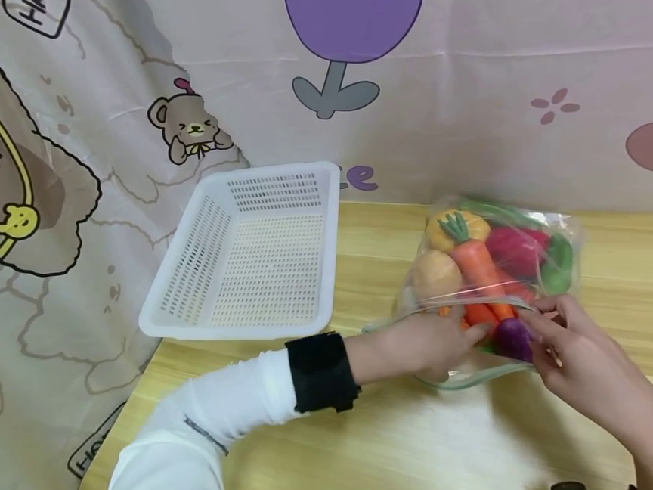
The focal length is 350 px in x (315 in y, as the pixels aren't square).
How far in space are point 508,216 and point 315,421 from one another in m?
0.423

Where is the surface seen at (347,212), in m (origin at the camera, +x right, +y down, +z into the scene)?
(0.040, -0.071, 0.679)

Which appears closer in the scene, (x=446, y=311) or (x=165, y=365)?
(x=446, y=311)

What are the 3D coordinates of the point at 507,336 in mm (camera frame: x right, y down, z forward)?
(196, 110, 382)

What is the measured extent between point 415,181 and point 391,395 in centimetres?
36.2

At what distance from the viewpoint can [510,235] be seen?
0.454 meters

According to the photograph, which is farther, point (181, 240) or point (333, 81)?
point (181, 240)

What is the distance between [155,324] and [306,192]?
1.139 ft

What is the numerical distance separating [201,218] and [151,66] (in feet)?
0.867

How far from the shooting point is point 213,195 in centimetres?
63.9

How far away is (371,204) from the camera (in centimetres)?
66.4

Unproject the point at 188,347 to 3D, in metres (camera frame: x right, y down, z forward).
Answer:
(-0.218, 0.180, 0.544)

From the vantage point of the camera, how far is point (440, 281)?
0.457 metres

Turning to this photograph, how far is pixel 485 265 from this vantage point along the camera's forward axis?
464 millimetres

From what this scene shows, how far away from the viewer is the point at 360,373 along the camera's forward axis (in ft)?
1.009

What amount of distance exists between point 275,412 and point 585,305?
42.7 centimetres

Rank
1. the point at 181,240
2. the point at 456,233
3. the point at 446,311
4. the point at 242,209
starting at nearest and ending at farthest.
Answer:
1. the point at 446,311
2. the point at 456,233
3. the point at 181,240
4. the point at 242,209

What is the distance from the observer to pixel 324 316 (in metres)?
0.426

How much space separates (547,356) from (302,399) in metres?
0.221

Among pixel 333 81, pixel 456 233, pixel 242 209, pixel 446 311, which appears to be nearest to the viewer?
pixel 446 311

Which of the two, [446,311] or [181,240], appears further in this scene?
[181,240]

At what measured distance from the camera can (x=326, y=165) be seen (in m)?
0.600

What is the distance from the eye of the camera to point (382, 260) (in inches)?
22.93
